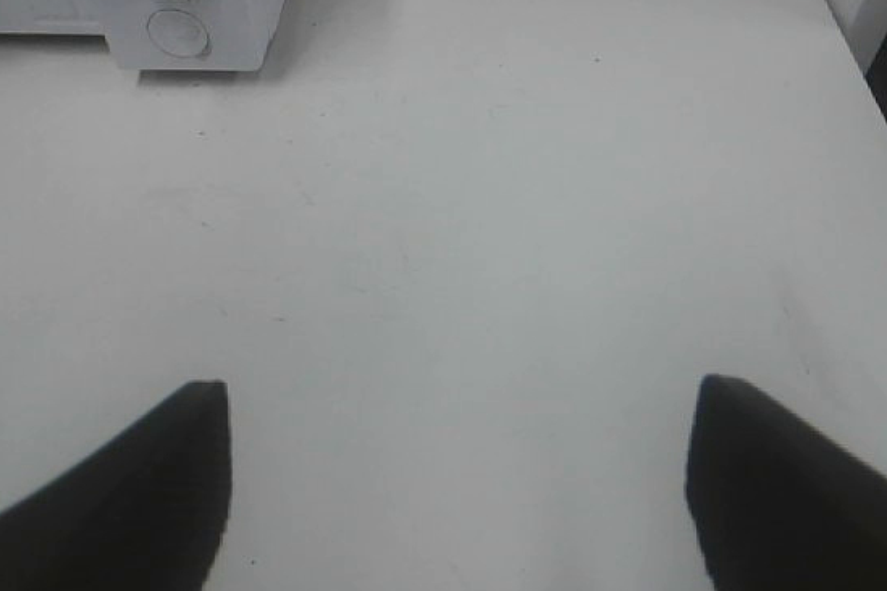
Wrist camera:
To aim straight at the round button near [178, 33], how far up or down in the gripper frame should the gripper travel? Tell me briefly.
It's 0.6 centimetres up.
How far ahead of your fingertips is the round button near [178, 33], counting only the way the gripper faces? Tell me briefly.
Around 40.7 centimetres forward.
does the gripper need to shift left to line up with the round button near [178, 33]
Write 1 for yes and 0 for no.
1
